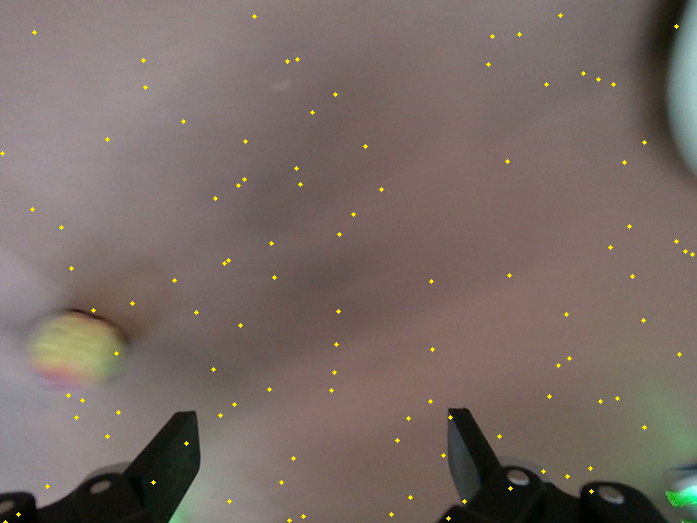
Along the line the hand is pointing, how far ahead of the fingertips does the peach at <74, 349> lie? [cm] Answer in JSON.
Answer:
{"result_cm": 23.7}
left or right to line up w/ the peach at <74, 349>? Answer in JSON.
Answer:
{"result": "left"}
